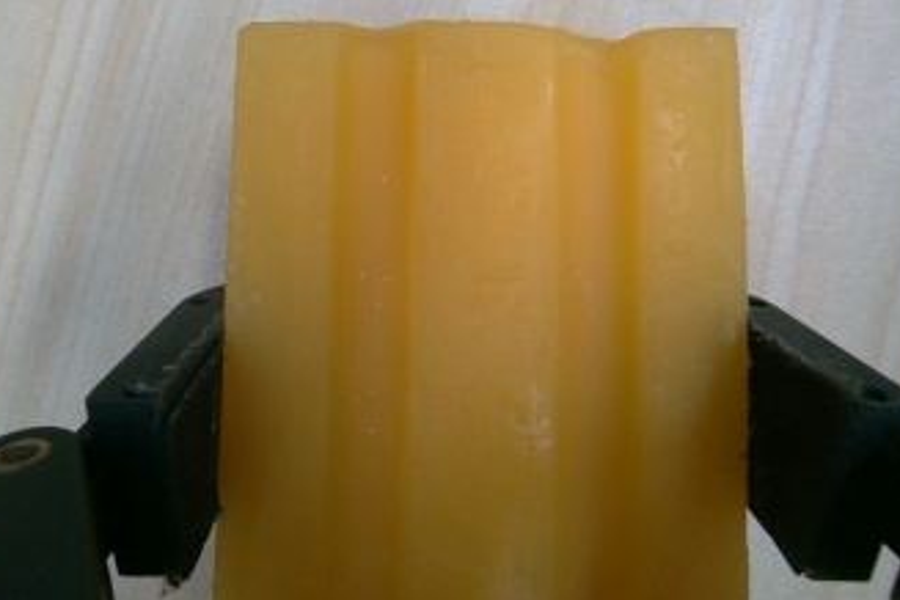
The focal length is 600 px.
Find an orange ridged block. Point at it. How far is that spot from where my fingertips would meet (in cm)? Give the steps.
Where the fingertips would meet: pixel (466, 320), depth ≈ 11.4 cm
Orange ridged block: pixel (485, 425), depth ≈ 7.4 cm
Ahead = object depth - fingertip depth = 7.4 - 11.4 = -4.0 cm
Right of the fingertips ≈ -0.1 cm
Down from the fingertips ≈ 1.0 cm
Total distance = √(ahead² + right² + down²) = √((-4.0)² + (-0.1)² + 1.0²) = 4.1 cm
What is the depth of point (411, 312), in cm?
7.4
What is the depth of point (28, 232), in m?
0.116
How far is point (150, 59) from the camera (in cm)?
11.7
